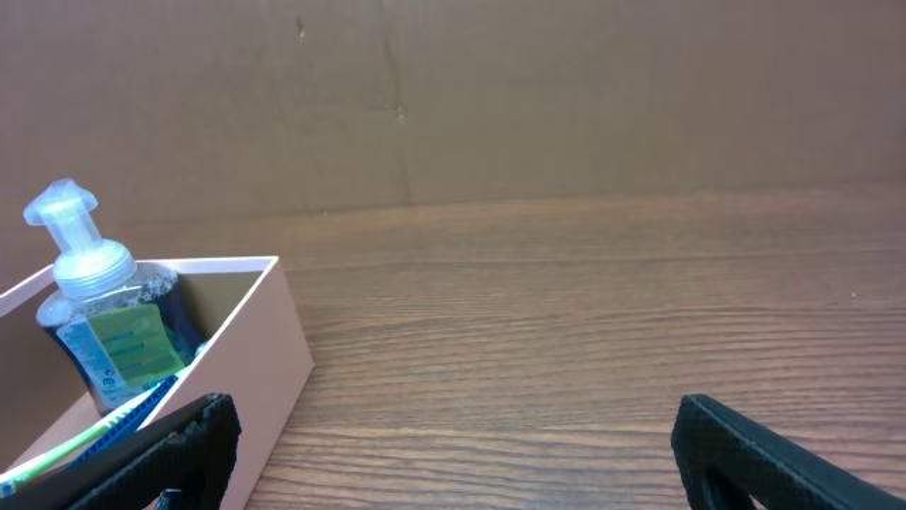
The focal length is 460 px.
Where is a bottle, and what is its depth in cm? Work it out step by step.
Location: (115, 316)
Opposite edges: (37, 197), (162, 378)
Apparent size = √((162 - 37)² + (378 - 197)²) = 220 px
Real size ≈ 14.0 cm
Depth = focal length × real size / apparent size = 460 × 14.0 / 220 = 29.3 cm
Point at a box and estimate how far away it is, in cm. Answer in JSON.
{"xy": [252, 366], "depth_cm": 28.3}
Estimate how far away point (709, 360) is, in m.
0.34
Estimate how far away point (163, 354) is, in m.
0.32
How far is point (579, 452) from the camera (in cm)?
28.3
